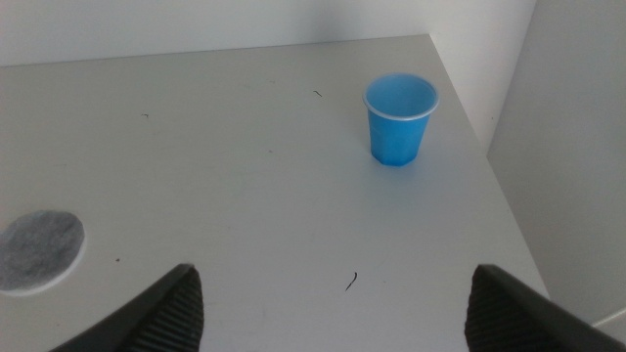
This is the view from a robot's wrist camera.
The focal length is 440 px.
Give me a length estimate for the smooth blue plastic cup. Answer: 9.2 centimeters.
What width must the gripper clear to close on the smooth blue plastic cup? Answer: 6.0 centimeters, roughly.
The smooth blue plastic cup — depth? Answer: 46.1 centimeters or so.
